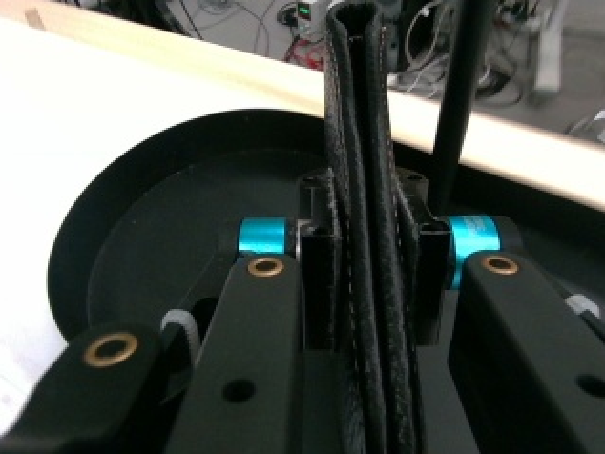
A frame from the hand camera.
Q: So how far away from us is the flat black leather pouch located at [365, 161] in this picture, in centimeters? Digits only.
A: 9.2
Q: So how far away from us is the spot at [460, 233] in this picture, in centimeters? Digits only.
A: 8.8
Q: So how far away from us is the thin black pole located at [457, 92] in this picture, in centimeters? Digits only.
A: 15.1
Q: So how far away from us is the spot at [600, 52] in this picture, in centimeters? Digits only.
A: 134.4
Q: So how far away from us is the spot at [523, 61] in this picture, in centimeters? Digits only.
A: 132.5
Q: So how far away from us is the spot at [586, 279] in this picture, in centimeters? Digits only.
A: 17.1
